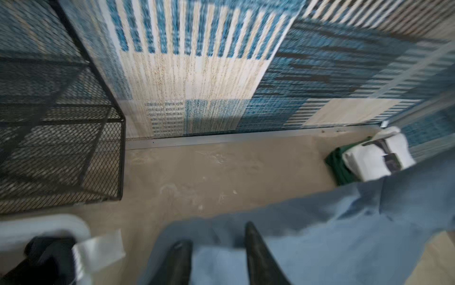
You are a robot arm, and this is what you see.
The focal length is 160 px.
Prompt: Compared with the jaws, is the folded dark green t-shirt at <337, 167> on the left or the right?
Response: right

Prompt: With 390 mm more along my pointing direction, would I still be short of the folded dark green t-shirt at <337, 167>?
Response: no

